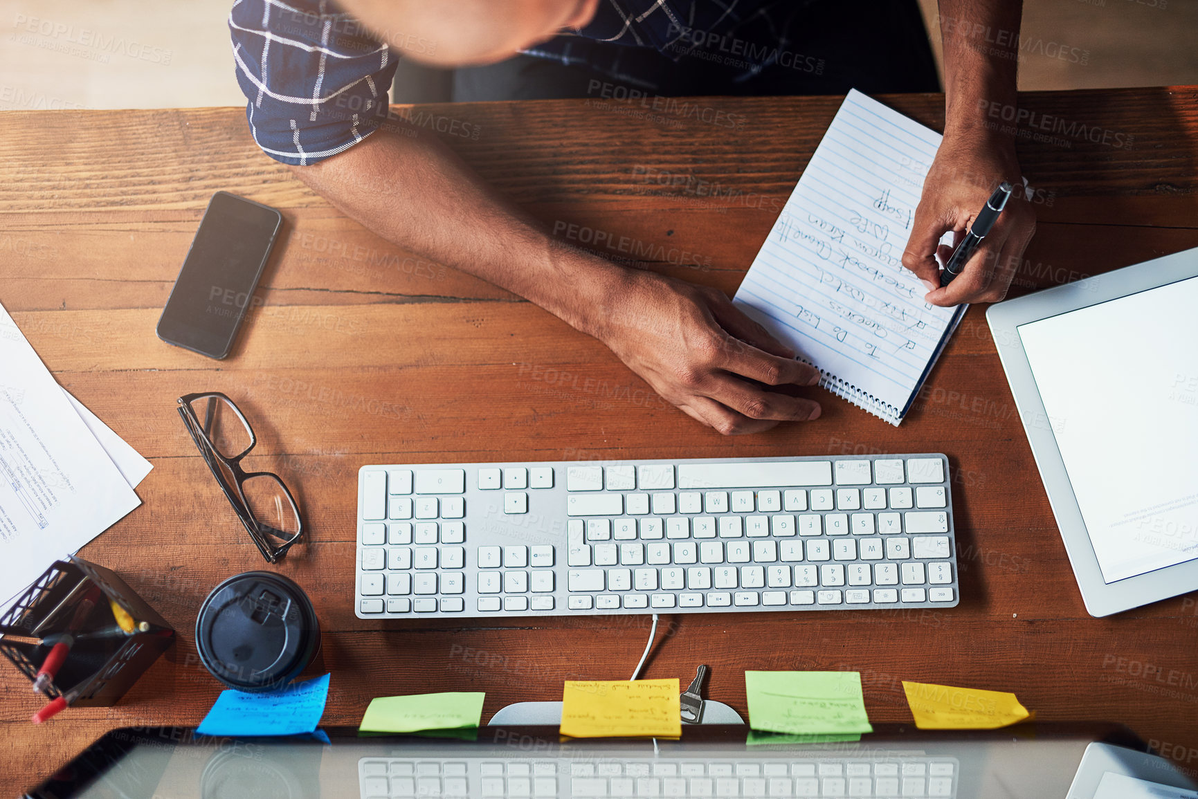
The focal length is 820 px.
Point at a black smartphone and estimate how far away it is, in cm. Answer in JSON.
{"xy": [219, 274], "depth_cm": 60.7}
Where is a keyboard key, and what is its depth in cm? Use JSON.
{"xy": [755, 474], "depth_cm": 56.5}
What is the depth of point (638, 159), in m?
0.624
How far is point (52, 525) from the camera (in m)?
0.578
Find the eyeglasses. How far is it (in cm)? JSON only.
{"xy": [239, 483], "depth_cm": 57.7}
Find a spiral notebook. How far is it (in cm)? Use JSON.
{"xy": [855, 263], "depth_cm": 59.6}
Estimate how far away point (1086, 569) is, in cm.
55.3
